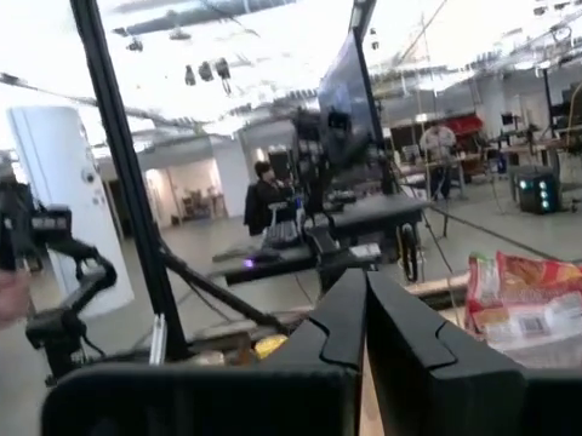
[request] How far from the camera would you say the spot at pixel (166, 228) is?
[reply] 5.37 m from the camera.
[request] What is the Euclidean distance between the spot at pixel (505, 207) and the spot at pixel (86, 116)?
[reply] About 5.45 m.
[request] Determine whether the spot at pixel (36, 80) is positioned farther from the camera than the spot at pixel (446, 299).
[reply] Yes
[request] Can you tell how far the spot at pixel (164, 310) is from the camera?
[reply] It's 0.80 m away.
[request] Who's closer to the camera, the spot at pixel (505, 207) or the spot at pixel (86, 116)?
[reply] Going with the spot at pixel (86, 116).
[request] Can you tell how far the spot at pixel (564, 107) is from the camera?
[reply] Estimated at 4.88 m.
